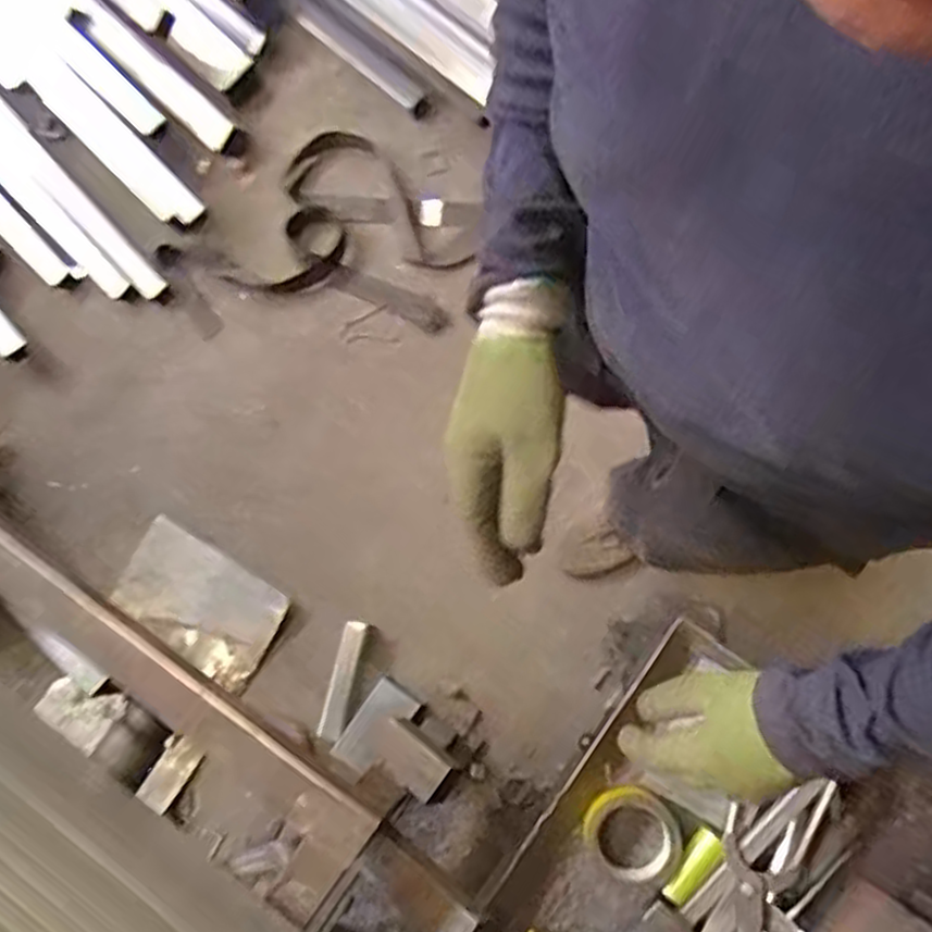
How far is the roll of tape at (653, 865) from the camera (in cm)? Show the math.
Endpoints: (581, 834), (682, 834)
True size ≈ 11.0 cm
Size in pixels = 682 - 581 = 101 px
Focal length ≈ 820 px
Distance = focal length * true size / size in pixels = 820 * 11.0 / 101 = 89.3 cm
